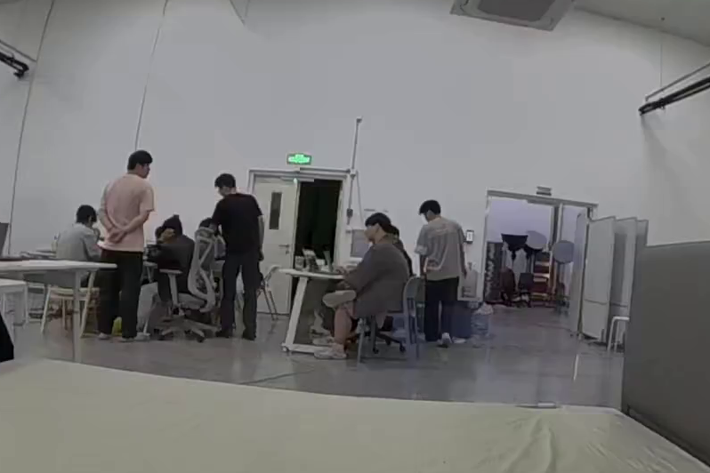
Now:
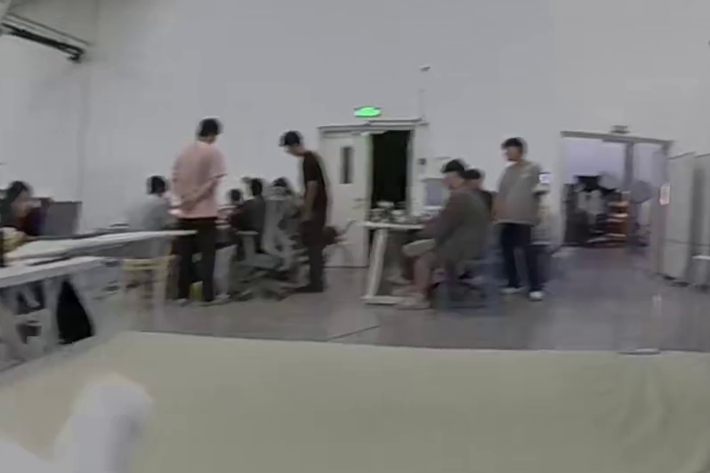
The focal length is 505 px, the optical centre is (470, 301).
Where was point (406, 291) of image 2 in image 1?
[325, 340]
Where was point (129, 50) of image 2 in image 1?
[72, 73]
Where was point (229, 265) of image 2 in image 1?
[152, 302]
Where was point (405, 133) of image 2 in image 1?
[335, 183]
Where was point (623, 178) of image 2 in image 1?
[549, 238]
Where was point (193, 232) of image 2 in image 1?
[116, 267]
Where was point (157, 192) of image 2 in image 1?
[86, 222]
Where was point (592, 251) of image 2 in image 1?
[515, 309]
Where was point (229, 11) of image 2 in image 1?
[174, 45]
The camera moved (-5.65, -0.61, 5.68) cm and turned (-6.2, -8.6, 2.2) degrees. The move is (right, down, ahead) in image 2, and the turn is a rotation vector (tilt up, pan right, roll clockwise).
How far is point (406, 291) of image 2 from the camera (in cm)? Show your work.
Same point in image 1: (325, 340)
Lens distortion: small
Corrected for the turn = (325, 340) rotated by (6.2, 8.6, -2.2) degrees = (405, 289)
Parallax in y = 289 - 291 = -2 px, too small to triangulate
Estimated depth ≈ 492.0 cm
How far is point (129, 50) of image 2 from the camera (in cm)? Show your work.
Same point in image 1: (72, 73)
Lens distortion: too large to triangulate
Estimated depth ≈ 641.2 cm
